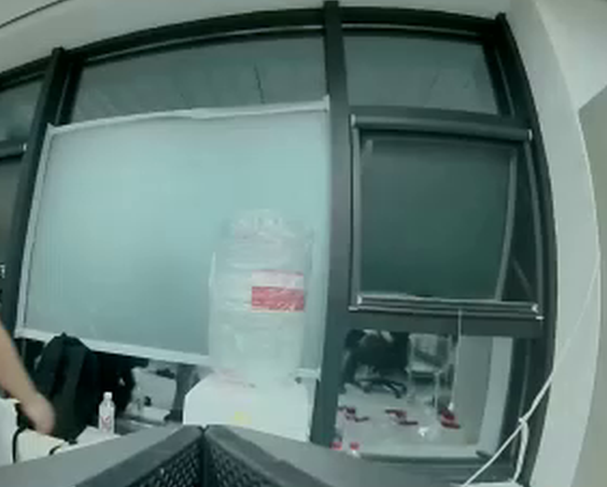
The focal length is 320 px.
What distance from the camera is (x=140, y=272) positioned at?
1.398m

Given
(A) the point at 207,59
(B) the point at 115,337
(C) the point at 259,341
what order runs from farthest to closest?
(A) the point at 207,59
(B) the point at 115,337
(C) the point at 259,341

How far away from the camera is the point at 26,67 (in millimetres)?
1626

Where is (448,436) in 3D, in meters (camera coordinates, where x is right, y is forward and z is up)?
(0.710, 1.381, -0.850)

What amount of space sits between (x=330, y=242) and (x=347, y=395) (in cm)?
66.0

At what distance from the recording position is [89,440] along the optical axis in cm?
105.0

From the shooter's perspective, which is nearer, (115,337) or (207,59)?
(115,337)

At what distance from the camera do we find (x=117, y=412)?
4.301 feet

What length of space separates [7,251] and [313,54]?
6.622ft

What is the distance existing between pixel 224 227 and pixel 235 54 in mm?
1326

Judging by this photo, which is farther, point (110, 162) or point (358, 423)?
point (110, 162)

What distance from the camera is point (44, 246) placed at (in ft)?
4.642

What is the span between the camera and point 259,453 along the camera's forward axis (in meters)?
0.085

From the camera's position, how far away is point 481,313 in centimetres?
130.2

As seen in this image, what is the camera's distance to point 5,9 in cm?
128.2

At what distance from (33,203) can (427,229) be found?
207.1 centimetres

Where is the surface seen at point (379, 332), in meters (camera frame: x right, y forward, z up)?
(0.333, 1.395, -0.371)

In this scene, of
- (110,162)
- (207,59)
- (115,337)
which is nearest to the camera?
(115,337)

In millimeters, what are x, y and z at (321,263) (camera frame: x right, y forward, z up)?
(79, 1408, -85)

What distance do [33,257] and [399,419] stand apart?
2.064m

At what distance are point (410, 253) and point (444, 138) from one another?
549 mm

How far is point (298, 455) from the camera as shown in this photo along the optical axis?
0.086 metres
